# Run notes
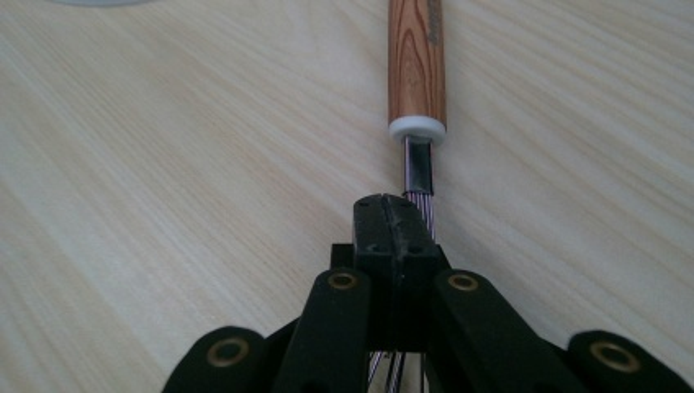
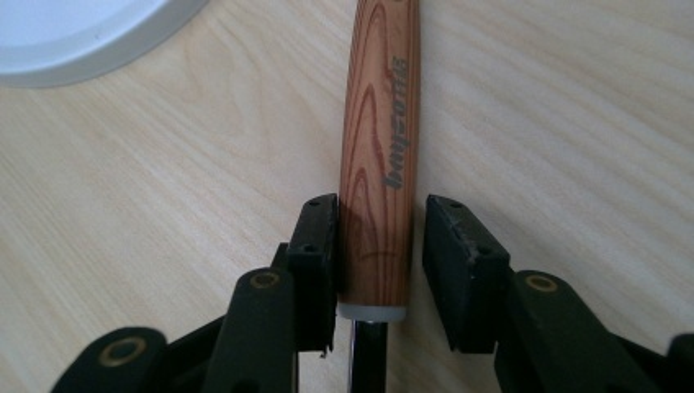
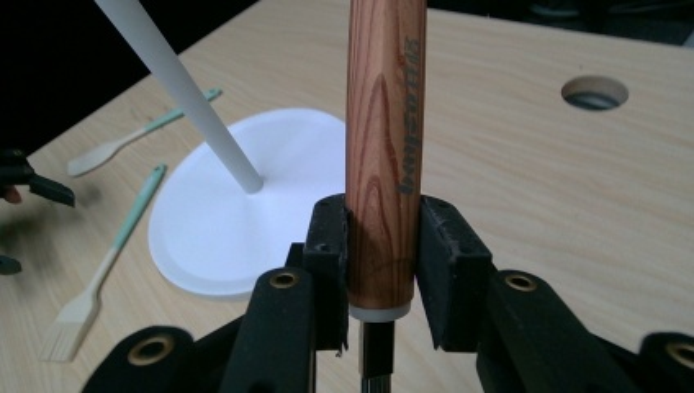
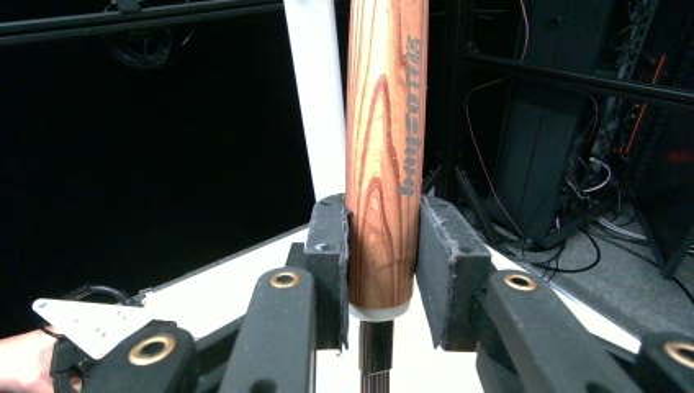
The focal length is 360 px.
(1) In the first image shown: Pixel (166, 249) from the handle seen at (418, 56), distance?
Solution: About 4.6in
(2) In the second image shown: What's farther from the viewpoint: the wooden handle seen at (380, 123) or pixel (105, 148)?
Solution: Pixel (105, 148)
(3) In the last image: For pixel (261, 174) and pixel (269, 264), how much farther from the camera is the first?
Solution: About 23.8in
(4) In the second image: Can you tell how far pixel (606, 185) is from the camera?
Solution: About 4.2in
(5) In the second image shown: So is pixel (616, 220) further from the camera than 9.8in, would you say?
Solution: No
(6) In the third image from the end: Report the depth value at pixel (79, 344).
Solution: About 5.3in
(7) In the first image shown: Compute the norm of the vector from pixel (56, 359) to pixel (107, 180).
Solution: About 2.7in
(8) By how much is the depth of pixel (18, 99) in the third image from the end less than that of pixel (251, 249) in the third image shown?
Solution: 5.2in
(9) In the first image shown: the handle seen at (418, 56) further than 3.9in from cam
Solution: Yes
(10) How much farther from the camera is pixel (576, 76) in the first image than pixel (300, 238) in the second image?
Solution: 2.6in
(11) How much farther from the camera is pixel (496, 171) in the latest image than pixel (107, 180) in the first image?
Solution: 52.9in
